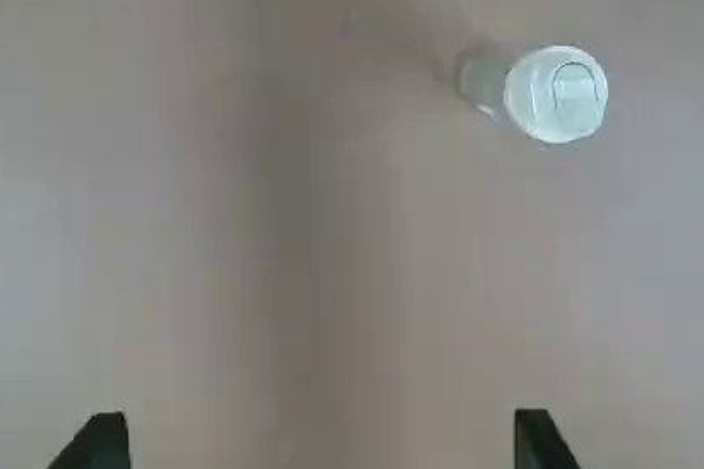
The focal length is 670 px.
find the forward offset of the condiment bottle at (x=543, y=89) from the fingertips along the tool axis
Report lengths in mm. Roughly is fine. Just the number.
252
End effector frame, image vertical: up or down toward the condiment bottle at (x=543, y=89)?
up
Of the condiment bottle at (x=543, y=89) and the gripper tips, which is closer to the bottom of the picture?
the gripper tips
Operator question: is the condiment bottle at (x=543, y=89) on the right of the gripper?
yes
